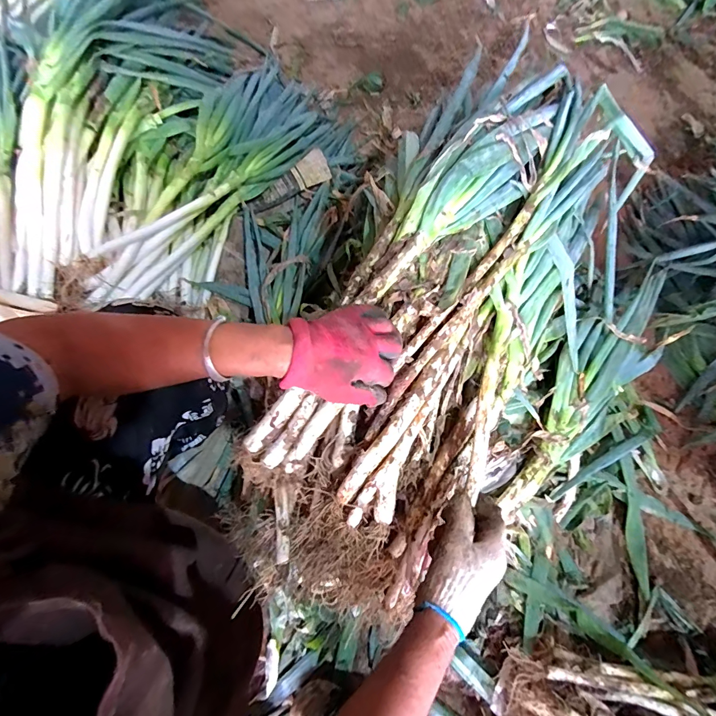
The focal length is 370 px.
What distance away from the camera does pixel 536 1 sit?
1.48 m

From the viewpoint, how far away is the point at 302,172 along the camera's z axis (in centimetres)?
89.5

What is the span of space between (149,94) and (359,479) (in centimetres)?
89.2

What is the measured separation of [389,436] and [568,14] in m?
1.92

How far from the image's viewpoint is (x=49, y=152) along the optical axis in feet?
2.35

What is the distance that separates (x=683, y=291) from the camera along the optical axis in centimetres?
87.1

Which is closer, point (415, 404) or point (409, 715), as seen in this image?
point (409, 715)

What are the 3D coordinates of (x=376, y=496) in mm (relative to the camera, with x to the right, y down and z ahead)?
(20, 153, 408)

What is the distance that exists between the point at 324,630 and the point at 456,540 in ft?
1.41

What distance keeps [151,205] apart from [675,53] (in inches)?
72.44

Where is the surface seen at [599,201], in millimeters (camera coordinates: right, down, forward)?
(535, -347, 819)

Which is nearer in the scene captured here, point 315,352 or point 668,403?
point 315,352

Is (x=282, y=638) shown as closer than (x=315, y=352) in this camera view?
No

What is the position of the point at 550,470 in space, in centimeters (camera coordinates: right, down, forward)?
(32.6, 19.0, 62.6)

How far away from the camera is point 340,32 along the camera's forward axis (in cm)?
135.4

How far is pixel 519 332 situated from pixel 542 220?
0.550ft

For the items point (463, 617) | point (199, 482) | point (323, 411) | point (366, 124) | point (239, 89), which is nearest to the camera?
point (463, 617)

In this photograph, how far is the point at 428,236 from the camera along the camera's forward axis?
472 millimetres

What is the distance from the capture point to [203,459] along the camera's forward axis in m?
0.60

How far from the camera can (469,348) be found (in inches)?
19.36

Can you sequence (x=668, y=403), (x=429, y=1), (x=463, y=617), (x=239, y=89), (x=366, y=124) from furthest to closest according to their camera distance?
(x=429, y=1)
(x=366, y=124)
(x=239, y=89)
(x=668, y=403)
(x=463, y=617)

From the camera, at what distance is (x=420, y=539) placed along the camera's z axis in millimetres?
452

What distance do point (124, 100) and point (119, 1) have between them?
22.4cm
